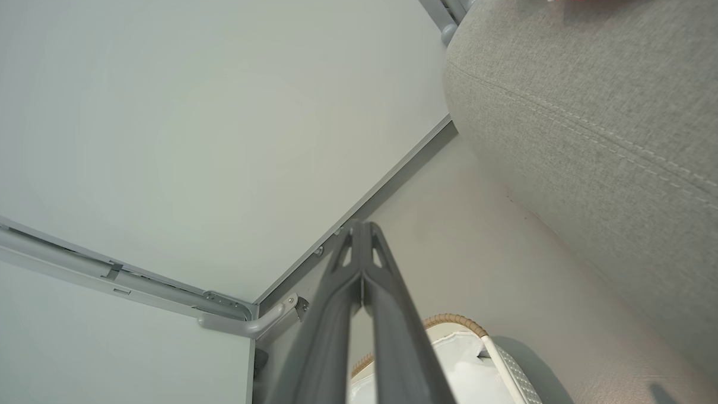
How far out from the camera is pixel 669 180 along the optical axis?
0.14m

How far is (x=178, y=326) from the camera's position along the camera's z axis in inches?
27.57

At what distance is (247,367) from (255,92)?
68.9cm

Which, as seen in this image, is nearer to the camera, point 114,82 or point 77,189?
point 114,82

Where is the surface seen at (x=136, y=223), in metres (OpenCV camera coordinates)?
(-0.549, 0.053, 0.686)

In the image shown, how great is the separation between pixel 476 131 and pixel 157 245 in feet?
2.62

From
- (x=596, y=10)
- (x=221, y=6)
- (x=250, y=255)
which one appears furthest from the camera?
(x=250, y=255)

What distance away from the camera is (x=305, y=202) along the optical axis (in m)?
0.75

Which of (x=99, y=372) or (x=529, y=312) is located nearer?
(x=529, y=312)

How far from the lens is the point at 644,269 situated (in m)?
0.18

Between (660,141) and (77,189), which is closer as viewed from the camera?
(660,141)

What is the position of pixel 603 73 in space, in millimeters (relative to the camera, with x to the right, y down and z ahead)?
(154, -80, 179)

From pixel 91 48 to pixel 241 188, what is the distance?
0.37m

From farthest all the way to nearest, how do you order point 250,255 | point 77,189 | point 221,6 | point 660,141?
1. point 250,255
2. point 77,189
3. point 221,6
4. point 660,141

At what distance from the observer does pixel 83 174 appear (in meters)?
0.59

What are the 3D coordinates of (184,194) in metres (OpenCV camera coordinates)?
(-0.414, -0.018, 0.674)

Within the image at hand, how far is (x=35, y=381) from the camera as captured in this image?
453 millimetres

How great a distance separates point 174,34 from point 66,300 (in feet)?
1.95

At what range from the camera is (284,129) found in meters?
0.64

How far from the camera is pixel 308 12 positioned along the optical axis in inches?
20.64

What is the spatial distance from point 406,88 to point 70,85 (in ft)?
2.13

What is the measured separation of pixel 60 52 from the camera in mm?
463

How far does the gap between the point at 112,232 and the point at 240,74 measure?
1.690ft
